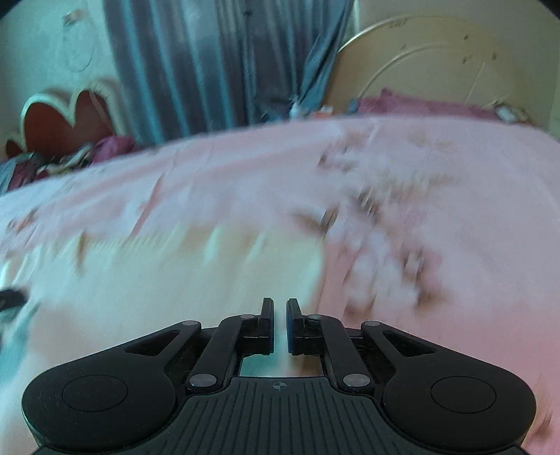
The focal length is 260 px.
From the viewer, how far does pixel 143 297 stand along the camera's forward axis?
193 mm

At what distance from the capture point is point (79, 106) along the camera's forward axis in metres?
1.167

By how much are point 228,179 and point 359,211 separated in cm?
16.0

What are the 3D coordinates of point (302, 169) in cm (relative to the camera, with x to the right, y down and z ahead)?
(2.7, -8.8, 30.5)

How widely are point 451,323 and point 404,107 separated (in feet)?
4.597

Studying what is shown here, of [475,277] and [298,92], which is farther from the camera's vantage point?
[298,92]

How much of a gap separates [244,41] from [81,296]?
136.6 cm

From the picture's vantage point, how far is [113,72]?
1.082 m

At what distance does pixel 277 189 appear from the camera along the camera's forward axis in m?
0.284

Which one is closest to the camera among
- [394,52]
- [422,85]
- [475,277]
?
[475,277]

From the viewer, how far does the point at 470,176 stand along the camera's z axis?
0.263 metres

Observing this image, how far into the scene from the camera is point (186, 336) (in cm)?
8.1

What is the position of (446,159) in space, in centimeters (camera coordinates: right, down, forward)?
(23.0, -11.4, 29.5)

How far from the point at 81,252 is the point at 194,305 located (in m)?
0.187

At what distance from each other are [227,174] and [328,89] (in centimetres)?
124.0

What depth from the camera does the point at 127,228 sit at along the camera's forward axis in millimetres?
265

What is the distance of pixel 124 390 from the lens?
0.152 feet

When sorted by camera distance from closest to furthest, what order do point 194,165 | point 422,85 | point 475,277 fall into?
point 475,277 → point 194,165 → point 422,85

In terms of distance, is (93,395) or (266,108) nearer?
(93,395)

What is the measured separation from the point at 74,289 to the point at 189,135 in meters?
1.424

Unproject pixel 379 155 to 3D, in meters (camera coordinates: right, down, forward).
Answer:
(0.130, -0.113, 0.310)

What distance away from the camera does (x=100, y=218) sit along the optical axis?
28.6 centimetres

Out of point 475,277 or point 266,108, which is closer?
point 475,277
